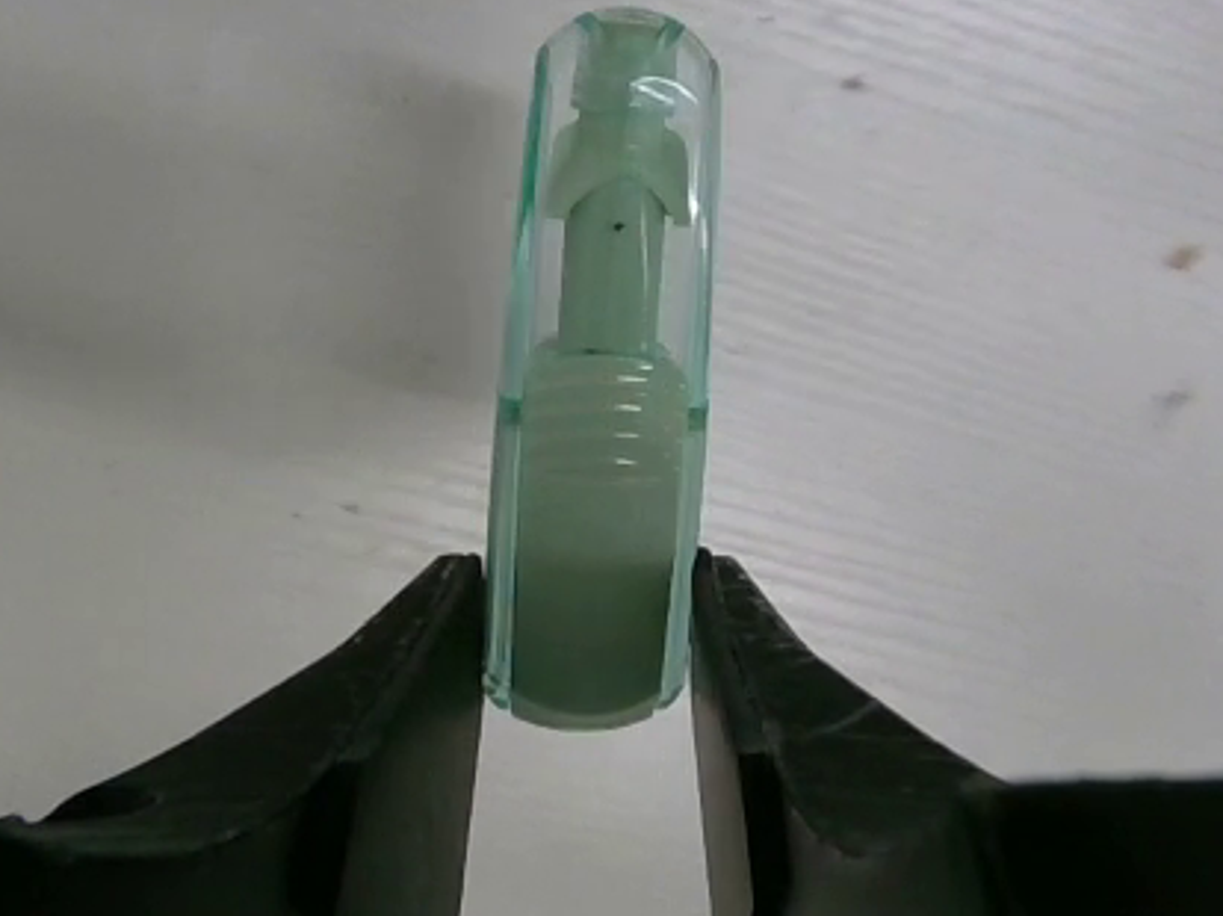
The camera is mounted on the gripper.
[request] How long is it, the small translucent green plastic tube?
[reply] 3.0 in
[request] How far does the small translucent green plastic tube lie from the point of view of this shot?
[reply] 5.1 in
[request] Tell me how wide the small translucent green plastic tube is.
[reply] 0.9 in
